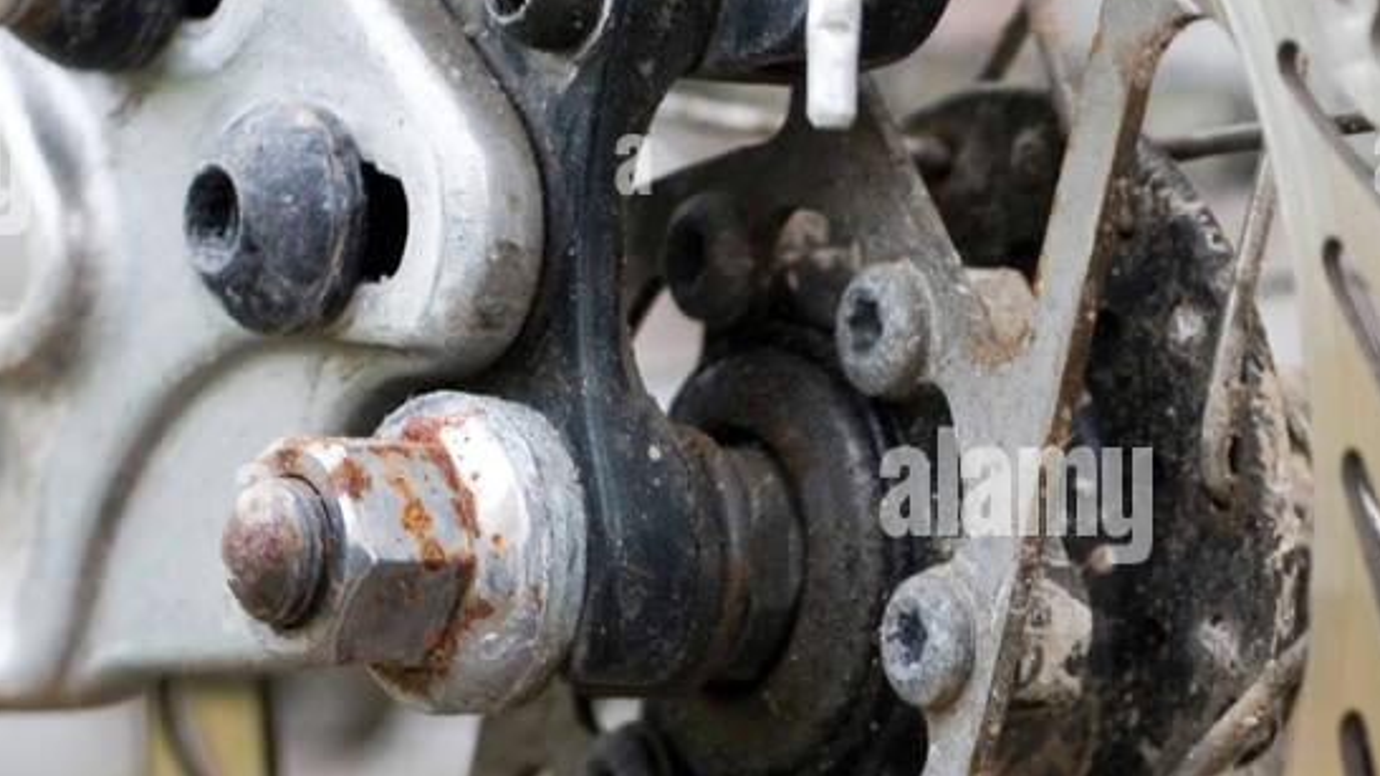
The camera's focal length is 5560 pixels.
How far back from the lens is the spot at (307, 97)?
~0.454 m
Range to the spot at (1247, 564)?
~0.430 m
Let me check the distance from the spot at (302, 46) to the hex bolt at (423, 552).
~0.054 m
